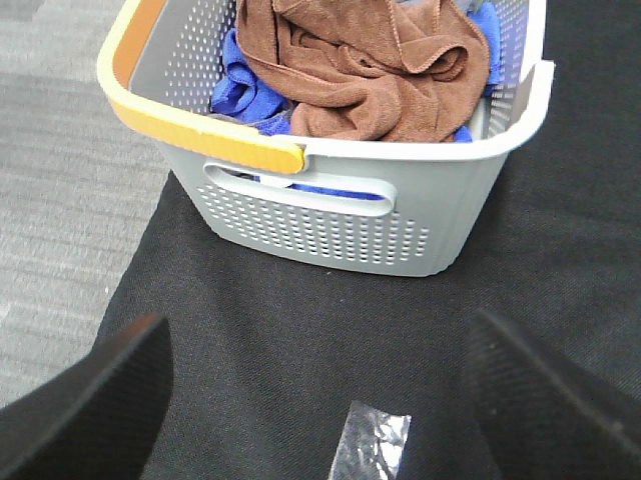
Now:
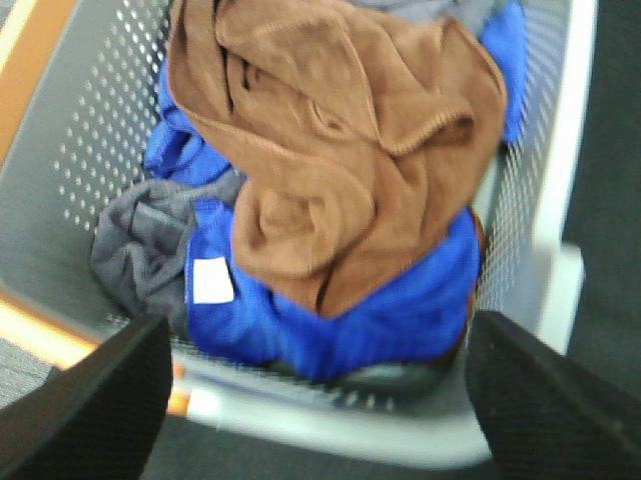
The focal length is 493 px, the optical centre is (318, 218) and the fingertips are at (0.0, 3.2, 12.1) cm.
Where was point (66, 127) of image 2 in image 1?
[168, 59]
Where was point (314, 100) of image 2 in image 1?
[350, 43]
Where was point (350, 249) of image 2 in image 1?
[384, 136]
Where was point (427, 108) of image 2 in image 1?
[434, 44]
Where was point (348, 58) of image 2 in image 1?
[378, 5]
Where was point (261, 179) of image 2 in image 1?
[310, 101]
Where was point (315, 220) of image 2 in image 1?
[356, 120]
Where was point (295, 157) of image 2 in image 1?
[336, 84]
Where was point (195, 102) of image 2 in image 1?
[254, 57]
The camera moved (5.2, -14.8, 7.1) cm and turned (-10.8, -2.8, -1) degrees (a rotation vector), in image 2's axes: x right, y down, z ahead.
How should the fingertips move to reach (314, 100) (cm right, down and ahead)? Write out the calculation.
Match in image 1: (350, 43)
Lens distortion: small
Without the rotation = (350, 43) rotated by (10.8, 2.8, 1) degrees = (383, -71)
Shift in y = -71 - 100 = -171 px
Pixels from centre = -71 - 218 = -289 px
Depth = (focal length * move down - pixels from centre * move ahead) / shift = (493 * (-14.8) - (-289) * 7.1) / (-171) = (-7296.4 - (-2051.9)) / (-171) = -5244.5 / (-171) = 30.7 cm
Right of the camera = (x - centre x) * depth / focal length = (314 - 318) * 30.7 / 493 = -0.2 cm
Down from the camera = (y - centre y) * depth / focal length = (100 - 218) * 30.7 / 493 = -7.3 cm
From the fingertips = (right, down, depth) - fingertips = (-0.2, -7.3, 30.7) - (0.0, 3.2, 12.1) = (-0.2, -10.5, 18.6) cm
Between the fingers? no
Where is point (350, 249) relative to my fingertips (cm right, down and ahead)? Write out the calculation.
Match in image 1: (384, 136)
Lens distortion: small
Without the rotation = (384, 136) rotated by (10.8, 2.8, 1) degrees = (415, 37)
Shift in y = 37 - 249 = -212 px
Pixels from centre = 37 - 218 = -181 px
Depth = (focal length * move down - pixels from centre * move ahead) / shift = (493 * (-14.8) - (-181) * 7.1) / (-212) = (-7296.4 - (-1285.1)) / (-212) = -6011.3 / (-212) = 28.4 cm
Right of the camera = (x - centre x) * depth / focal length = (350 - 318) * 28.4 / 493 = 1.8 cm
Down from the camera = (y - centre y) * depth / focal length = (249 - 218) * 28.4 / 493 = 1.8 cm
From the fingertips = (right, down, depth) - fingertips = (1.8, 1.8, 28.4) - (0.0, 3.2, 12.1) = (1.8, -1.4, 16.3) cm
Between the fingers? no
